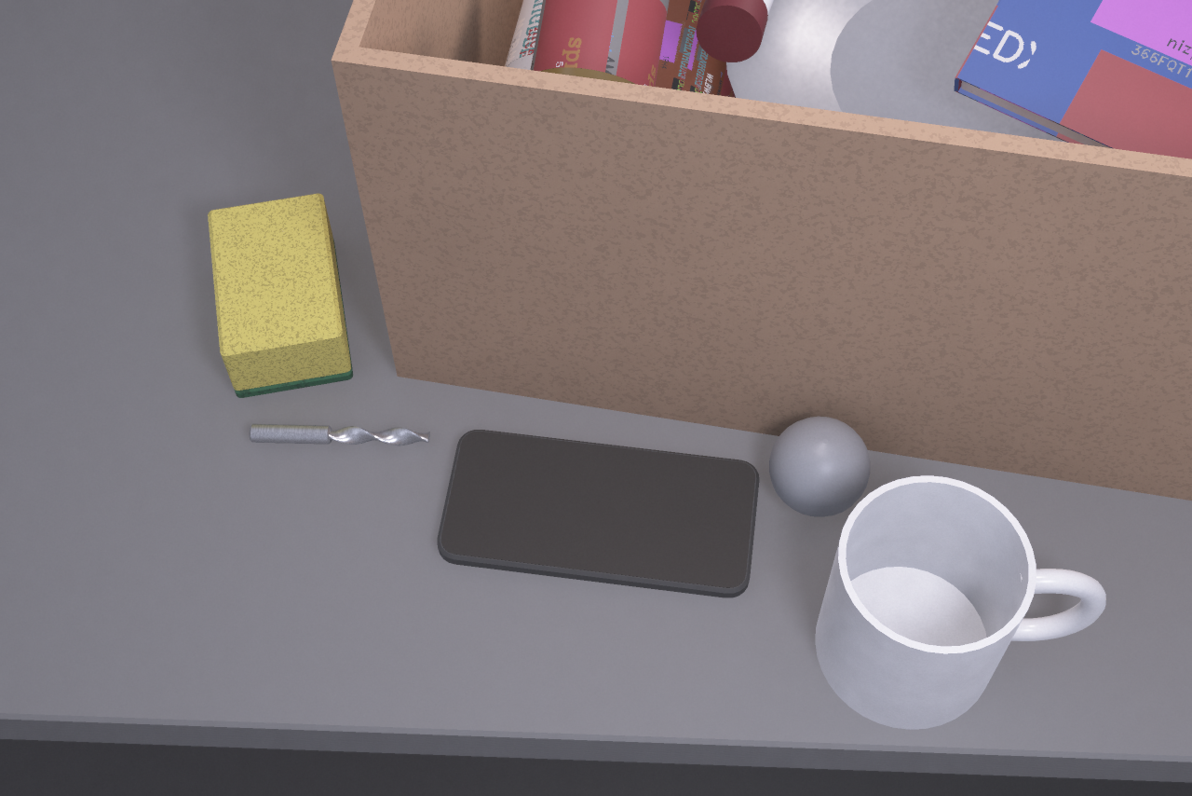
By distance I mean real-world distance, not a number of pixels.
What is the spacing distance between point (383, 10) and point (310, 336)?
18.1 centimetres

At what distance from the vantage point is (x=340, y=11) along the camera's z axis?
0.915 metres

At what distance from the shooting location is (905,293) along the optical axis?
25.59 inches

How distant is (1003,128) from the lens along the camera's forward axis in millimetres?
768

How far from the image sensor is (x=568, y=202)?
641 millimetres

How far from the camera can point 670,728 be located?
2.250 feet

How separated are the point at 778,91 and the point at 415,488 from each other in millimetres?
261

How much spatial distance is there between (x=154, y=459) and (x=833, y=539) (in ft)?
1.064

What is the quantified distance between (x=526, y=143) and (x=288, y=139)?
0.289m

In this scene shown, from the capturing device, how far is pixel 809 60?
0.795m

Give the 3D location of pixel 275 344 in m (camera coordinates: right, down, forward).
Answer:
(-0.151, -0.025, 0.745)

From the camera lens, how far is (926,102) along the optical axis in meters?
0.780

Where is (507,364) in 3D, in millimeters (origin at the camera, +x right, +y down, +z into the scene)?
(-42, -16, 754)

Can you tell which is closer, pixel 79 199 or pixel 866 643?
pixel 866 643

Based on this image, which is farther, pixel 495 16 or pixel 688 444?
pixel 495 16

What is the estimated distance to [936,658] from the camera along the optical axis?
618mm

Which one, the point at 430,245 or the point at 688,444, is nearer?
the point at 430,245
